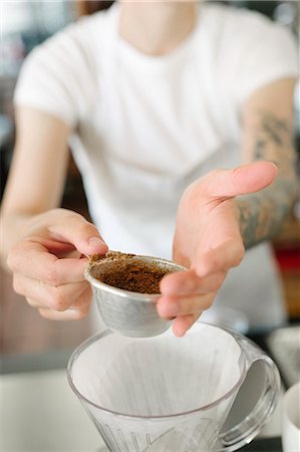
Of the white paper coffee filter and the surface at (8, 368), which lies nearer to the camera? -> Looks like the white paper coffee filter.
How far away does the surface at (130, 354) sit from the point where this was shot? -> I'd say 64.9 cm.
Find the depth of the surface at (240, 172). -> I'd estimate 59.3 cm.
